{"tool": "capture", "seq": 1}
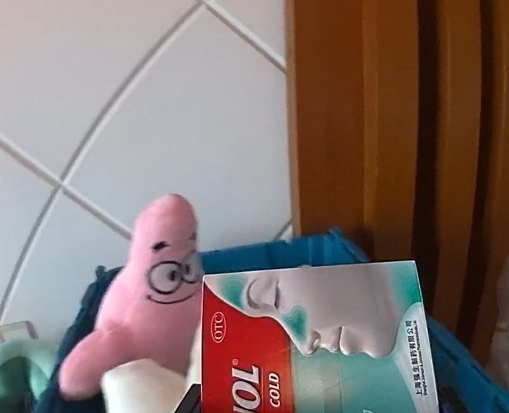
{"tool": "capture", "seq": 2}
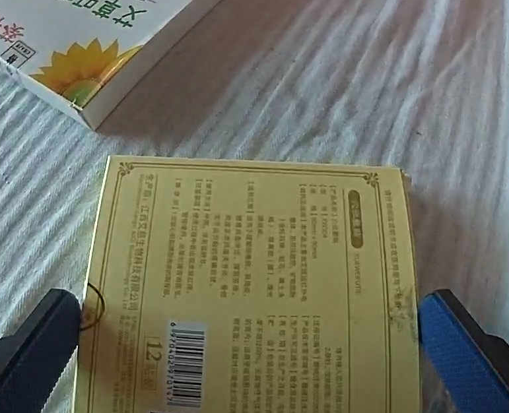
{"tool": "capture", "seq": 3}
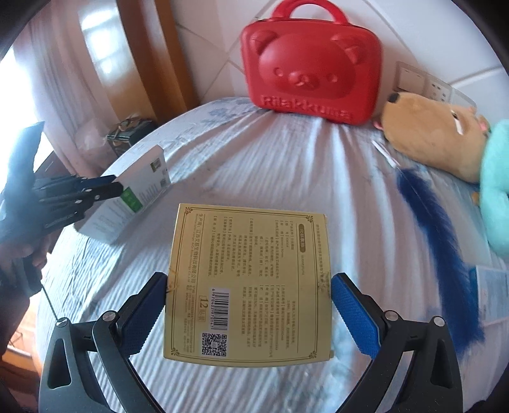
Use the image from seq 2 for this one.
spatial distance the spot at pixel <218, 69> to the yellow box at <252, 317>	10 cm
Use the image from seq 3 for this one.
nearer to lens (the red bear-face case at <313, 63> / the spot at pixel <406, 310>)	the spot at pixel <406, 310>
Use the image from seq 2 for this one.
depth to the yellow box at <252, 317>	10 cm
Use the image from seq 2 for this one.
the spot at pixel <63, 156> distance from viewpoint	13 cm
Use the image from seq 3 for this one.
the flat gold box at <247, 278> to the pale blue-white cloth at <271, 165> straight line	23 cm
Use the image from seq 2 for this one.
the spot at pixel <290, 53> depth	16 cm
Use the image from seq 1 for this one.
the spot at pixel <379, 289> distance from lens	11 cm
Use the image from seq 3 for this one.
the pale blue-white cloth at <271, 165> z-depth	31 cm
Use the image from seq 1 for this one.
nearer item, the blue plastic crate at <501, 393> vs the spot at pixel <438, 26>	the blue plastic crate at <501, 393>
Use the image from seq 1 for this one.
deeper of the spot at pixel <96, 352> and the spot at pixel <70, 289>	the spot at pixel <70, 289>
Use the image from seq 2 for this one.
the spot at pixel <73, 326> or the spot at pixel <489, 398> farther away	the spot at pixel <73, 326>
